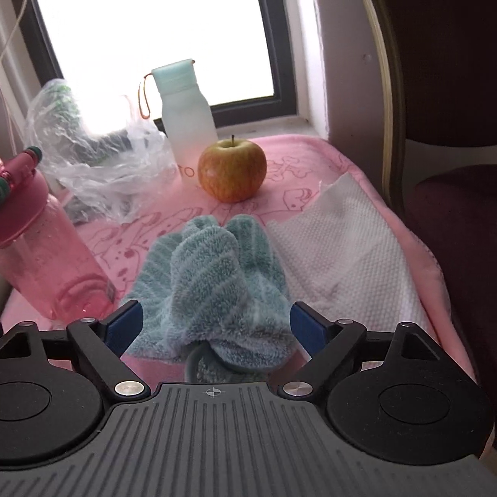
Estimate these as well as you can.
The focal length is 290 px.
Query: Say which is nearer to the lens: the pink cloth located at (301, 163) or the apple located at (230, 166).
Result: apple
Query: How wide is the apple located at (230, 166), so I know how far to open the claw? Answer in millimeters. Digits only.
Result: 77
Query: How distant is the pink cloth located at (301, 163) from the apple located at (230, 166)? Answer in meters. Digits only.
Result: 0.125
